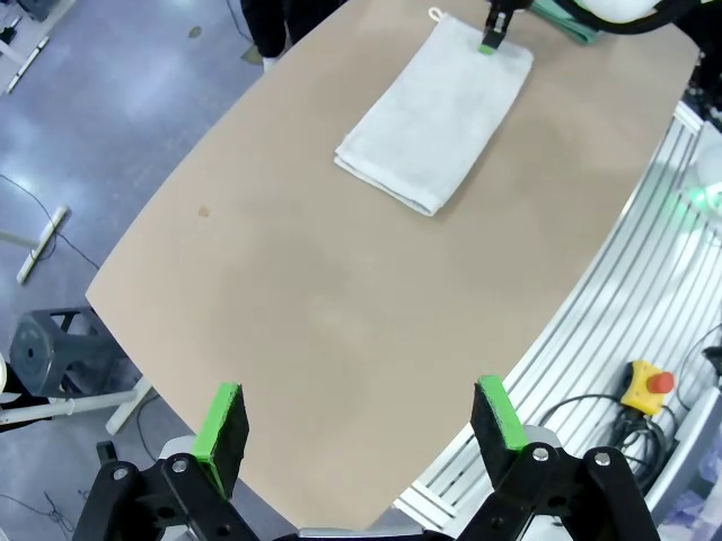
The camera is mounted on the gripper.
**Question:** camera to the spot at pixel (451, 179) distance pls
A rough figure will do.
**Answer:** 566 mm

**Question:** camera to the spot at pixel (386, 304) distance pls
A rough figure will do.
**Answer:** 552 mm

**Question:** camera to the spot at pixel (58, 424) distance pls
A rough figure will do.
**Answer:** 1534 mm

**Question:** camera to the spot at pixel (562, 405) distance pls
A rough figure will do.
**Answer:** 627 mm

**Question:** camera to the spot at pixel (364, 80) distance pls
A rough figure will do.
**Answer:** 609 mm

**Question:** camera to the spot at pixel (389, 105) distance pls
A rough figure will do.
**Answer:** 595 mm

**Question:** From the camera, how far is the spot at pixel (55, 176)? A rough figure will do.
**Answer:** 1743 mm

